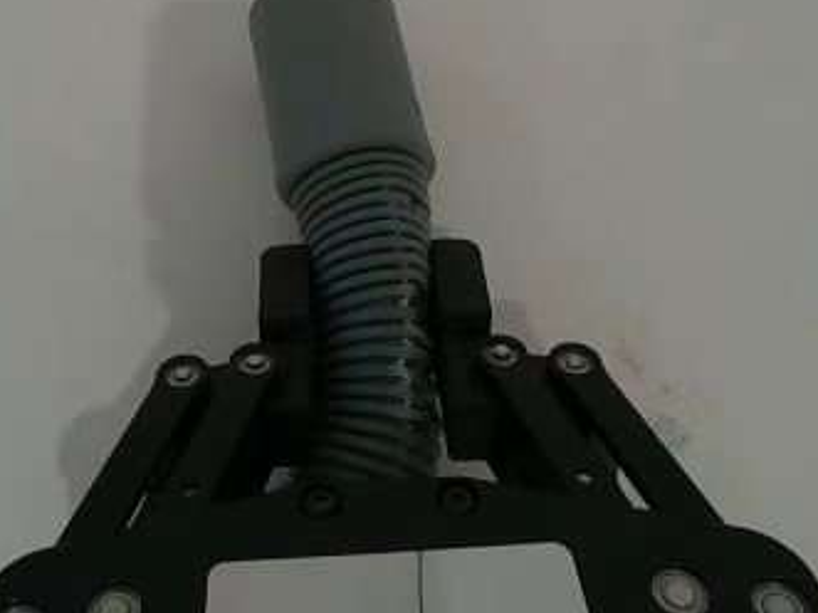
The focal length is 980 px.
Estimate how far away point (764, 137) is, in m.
0.189
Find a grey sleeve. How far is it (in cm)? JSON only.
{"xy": [334, 77], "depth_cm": 17.4}
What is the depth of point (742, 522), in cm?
16.2
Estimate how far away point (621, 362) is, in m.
0.172
